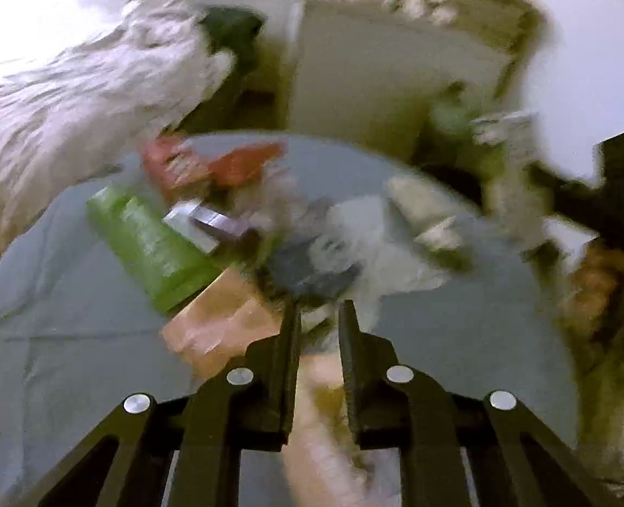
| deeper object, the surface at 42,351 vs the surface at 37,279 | The surface at 37,279 |
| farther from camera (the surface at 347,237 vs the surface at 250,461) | The surface at 347,237 |
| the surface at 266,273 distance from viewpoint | 264 mm |
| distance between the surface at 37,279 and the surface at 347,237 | 309 mm |
